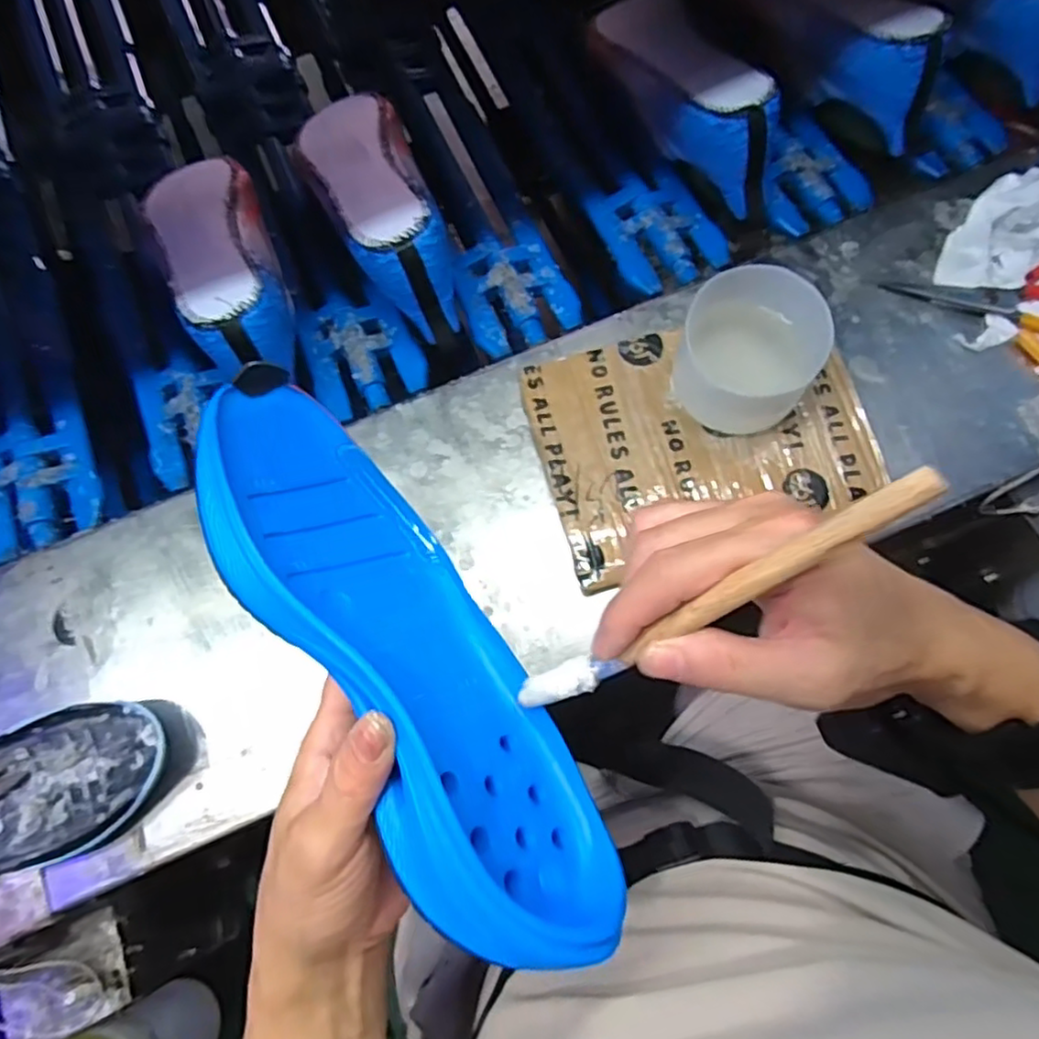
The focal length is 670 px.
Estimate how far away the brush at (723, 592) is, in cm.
24.1
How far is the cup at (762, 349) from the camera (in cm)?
45.0
